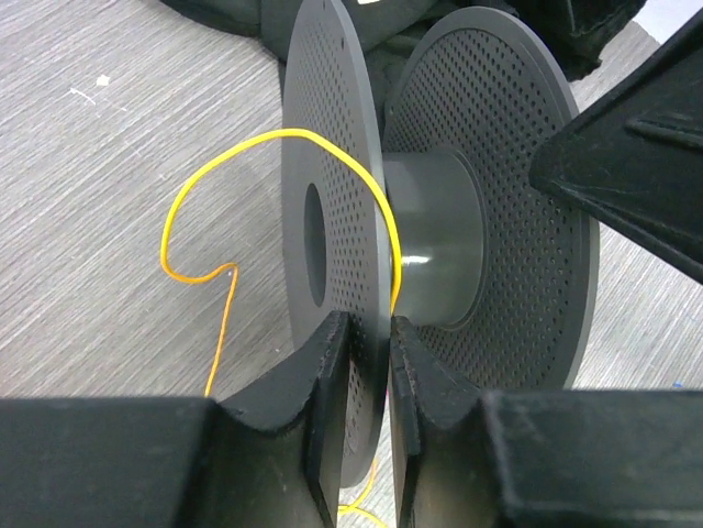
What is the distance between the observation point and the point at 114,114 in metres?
0.328

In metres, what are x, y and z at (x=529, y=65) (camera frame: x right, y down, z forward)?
(0.057, -0.064, 0.149)

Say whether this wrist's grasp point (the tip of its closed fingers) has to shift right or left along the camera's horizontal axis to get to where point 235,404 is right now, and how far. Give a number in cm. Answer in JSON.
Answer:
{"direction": "left", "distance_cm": 2.4}

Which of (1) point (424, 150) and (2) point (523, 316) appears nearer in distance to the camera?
(2) point (523, 316)

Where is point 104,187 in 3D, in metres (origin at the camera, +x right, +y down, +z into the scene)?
(-0.159, -0.049, 0.313)

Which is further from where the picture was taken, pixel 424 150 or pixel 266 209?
pixel 266 209

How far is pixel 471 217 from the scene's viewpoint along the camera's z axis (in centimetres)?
17.5

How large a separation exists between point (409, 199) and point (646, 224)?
8.4 cm

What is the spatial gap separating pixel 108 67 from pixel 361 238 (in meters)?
0.294

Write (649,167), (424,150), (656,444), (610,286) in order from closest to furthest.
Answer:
(656,444)
(649,167)
(424,150)
(610,286)

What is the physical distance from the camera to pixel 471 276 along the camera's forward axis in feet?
0.574

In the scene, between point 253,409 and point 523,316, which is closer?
point 253,409

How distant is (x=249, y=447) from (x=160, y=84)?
1.153ft

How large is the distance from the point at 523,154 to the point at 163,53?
0.294m

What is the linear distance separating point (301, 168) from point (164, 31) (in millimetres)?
230

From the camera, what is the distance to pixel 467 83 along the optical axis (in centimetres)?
17.7

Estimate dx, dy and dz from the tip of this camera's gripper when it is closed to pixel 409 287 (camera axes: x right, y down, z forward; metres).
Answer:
(0.017, -0.010, 0.026)

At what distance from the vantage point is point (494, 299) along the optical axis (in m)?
0.169

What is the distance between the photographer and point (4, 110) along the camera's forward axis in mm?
318

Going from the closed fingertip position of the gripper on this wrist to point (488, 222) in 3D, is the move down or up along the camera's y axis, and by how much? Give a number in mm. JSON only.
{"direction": "up", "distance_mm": 34}

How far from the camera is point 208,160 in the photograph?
0.329 metres

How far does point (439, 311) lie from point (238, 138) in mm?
219

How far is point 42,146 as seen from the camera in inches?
12.40

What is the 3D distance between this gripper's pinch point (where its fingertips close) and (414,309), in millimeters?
37

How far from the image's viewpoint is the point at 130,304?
0.971 feet

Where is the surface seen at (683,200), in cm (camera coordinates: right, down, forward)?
(7.4, -1.4, 10.1)

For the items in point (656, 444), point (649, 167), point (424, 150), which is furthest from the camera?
point (424, 150)
